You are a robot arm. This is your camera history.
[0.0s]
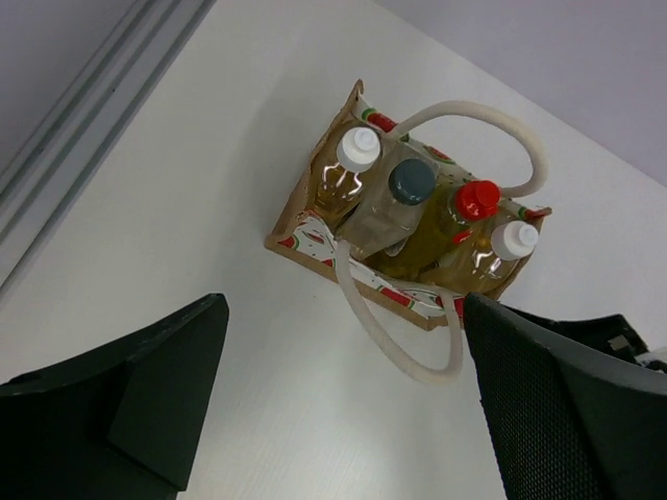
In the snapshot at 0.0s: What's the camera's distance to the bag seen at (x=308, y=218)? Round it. about 0.34 metres
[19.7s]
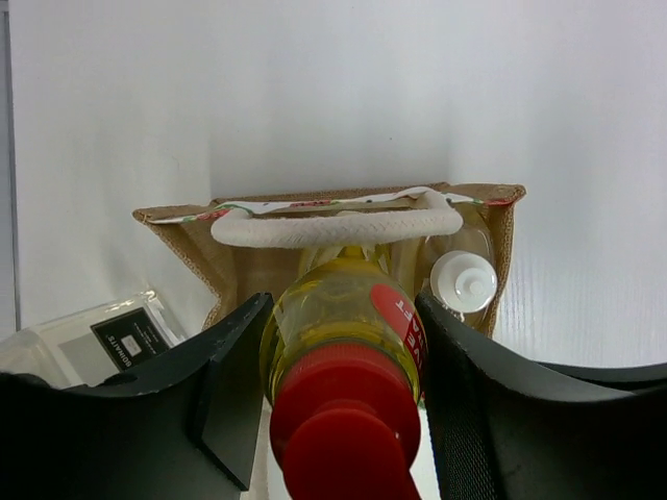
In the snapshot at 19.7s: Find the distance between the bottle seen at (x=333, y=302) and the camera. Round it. about 0.11 metres
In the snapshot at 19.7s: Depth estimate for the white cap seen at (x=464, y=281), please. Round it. about 0.20 metres
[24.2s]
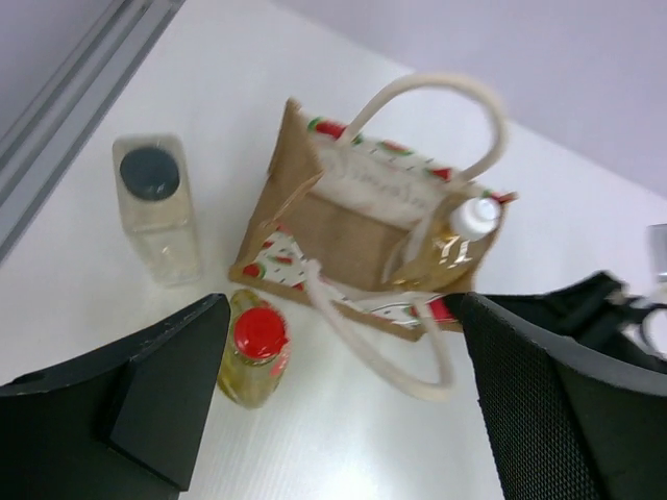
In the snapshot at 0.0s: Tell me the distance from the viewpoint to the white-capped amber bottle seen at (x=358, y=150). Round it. about 0.30 metres
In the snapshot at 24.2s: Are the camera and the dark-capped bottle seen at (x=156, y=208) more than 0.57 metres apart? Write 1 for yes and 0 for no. 0
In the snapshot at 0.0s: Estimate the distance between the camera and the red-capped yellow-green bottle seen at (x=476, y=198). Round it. about 0.30 metres
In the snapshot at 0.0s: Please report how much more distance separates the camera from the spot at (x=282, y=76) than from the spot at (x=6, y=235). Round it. about 0.09 metres
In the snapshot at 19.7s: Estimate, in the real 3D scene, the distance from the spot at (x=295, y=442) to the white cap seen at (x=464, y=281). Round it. about 0.15 metres
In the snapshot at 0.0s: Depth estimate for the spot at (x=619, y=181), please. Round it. about 0.59 metres
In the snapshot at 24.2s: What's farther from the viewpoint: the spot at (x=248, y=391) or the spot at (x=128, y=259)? the spot at (x=128, y=259)
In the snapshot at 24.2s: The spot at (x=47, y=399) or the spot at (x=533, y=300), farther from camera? the spot at (x=533, y=300)
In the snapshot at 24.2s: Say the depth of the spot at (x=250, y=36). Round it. about 0.54 metres
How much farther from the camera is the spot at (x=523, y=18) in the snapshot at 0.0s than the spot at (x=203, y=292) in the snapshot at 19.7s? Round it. 0.09 metres
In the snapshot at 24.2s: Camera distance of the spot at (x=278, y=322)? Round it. about 0.23 metres
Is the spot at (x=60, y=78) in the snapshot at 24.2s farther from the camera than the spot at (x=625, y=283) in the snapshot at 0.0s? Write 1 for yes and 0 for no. 0
